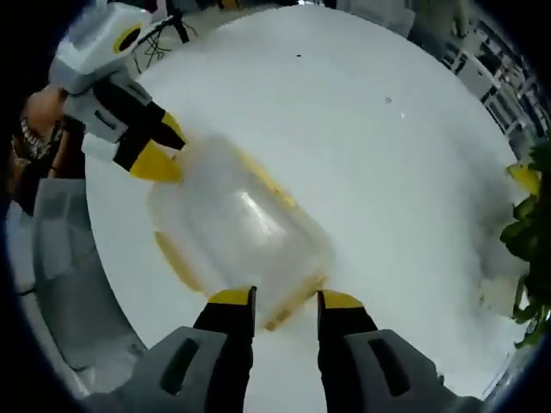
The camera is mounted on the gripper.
between the container at (237, 227) and the surface at (200, 98) which is further from camera
Tell me briefly.
Answer: The surface at (200, 98), I'd say.
How far back from the lens is the yellow latch strip at (171, 255) (inches)? Tell me briefly.
Answer: Somewhere near 8.1 in.
In terms of distance to the camera, which is greater: the surface at (257, 327) or the surface at (203, 89)? Tell me briefly.
Answer: Probably the surface at (203, 89).
How far from the camera would you say the surface at (429, 163) is (inches)? Tell me briefly.
Answer: Roughly 8.8 in from the viewpoint.
in the picture how much farther away the surface at (159, 90) is than the surface at (297, 183)
I need it in inches. Tell me briefly.
Answer: Around 3.0 in, I think.
Camera distance of the surface at (297, 191) (inches)? Tell me briefly.
Answer: The camera is 8.6 in from the surface at (297, 191).
Distance from the container at (237, 227) to the yellow latch strip at (171, 255) (inches)? Tell me briefly.
Answer: Best guess: 4.0 in.
For the log: distance between the surface at (297, 191) and the surface at (203, 89) (inches)? Tell me briefly.
Answer: It comes to 11.2 in.
